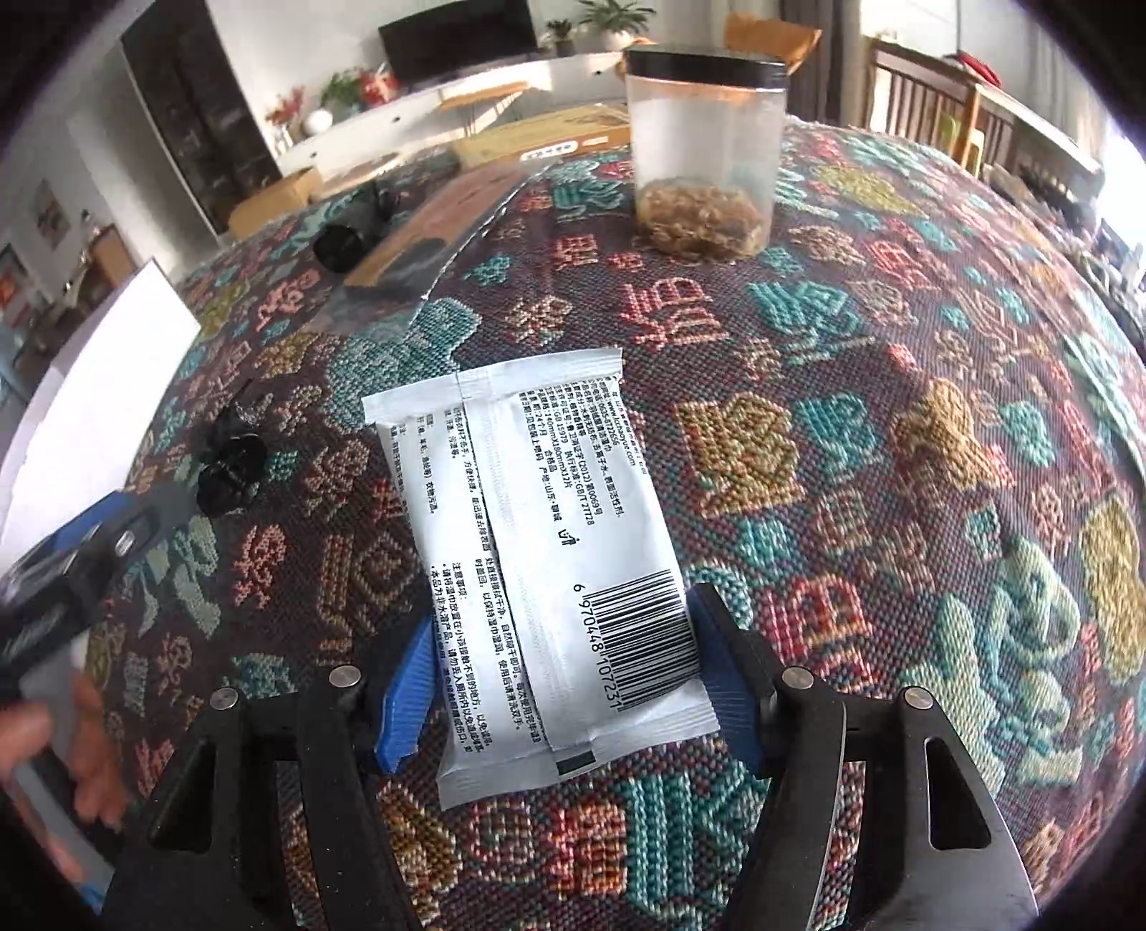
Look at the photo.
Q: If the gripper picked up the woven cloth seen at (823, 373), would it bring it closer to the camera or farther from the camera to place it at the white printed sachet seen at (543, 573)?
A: closer
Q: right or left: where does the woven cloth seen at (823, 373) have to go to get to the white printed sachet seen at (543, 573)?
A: left
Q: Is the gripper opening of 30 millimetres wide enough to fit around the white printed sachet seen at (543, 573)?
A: No.
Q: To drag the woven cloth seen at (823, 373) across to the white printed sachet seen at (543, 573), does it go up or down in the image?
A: down
